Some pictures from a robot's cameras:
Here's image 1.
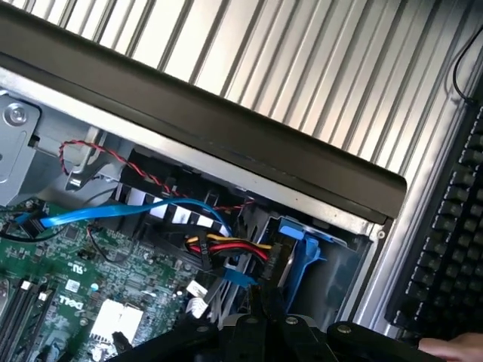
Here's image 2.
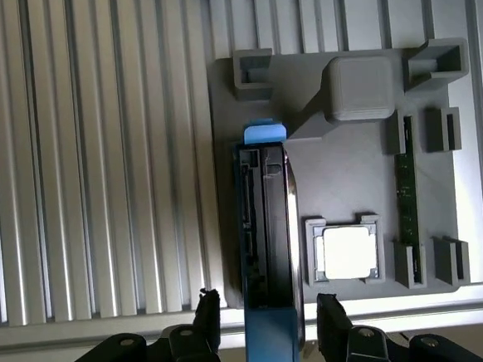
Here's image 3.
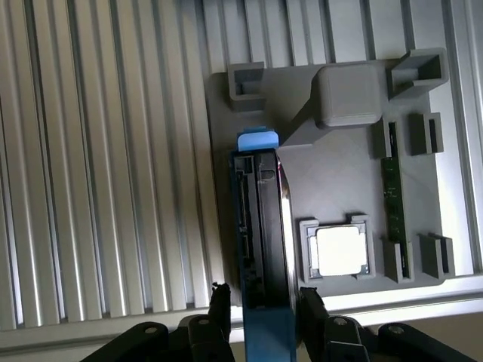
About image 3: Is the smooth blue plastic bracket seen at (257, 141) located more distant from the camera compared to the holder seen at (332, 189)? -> No
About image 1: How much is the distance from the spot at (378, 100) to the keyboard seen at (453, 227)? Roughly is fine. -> About 17 centimetres
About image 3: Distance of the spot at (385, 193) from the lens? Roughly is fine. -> About 27 centimetres
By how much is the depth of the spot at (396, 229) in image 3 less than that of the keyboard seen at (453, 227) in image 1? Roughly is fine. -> 8 centimetres
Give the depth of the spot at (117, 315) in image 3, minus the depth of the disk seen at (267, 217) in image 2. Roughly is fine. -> 15 centimetres
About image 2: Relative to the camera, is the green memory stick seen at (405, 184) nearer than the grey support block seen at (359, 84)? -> No
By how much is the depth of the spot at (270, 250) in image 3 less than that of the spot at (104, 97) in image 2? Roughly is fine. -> 16 centimetres
